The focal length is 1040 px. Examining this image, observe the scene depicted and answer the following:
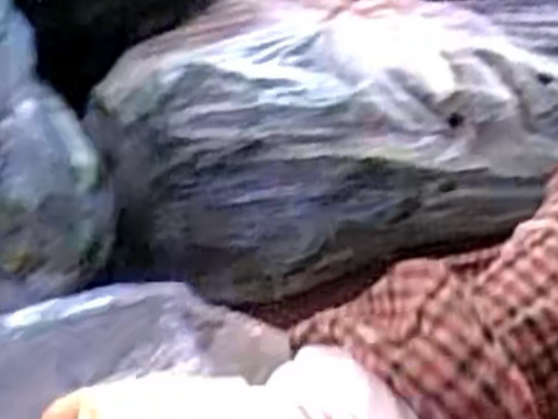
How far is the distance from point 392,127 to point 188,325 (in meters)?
0.230

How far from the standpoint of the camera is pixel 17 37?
86.3 centimetres

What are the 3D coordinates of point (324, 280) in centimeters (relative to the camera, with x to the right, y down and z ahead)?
(4.1, 6.3, 91.2)

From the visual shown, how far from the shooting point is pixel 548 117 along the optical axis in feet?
2.898

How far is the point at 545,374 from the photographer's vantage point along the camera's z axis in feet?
1.015

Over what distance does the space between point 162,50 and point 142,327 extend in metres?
0.298

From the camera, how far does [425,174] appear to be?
2.789 ft

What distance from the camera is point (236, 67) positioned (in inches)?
35.21

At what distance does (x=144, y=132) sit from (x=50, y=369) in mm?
227

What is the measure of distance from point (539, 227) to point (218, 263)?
590mm

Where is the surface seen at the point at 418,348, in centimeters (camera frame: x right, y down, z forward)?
(4.0, 3.9, 28.9)

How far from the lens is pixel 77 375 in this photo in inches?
30.57

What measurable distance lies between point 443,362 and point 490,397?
0.053ft

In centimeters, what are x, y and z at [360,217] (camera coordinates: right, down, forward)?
(6.9, 0.7, 86.3)

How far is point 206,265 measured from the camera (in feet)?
2.993

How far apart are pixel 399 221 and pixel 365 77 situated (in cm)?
12.5

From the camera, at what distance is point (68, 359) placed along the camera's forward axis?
772 mm

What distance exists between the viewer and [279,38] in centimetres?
94.9
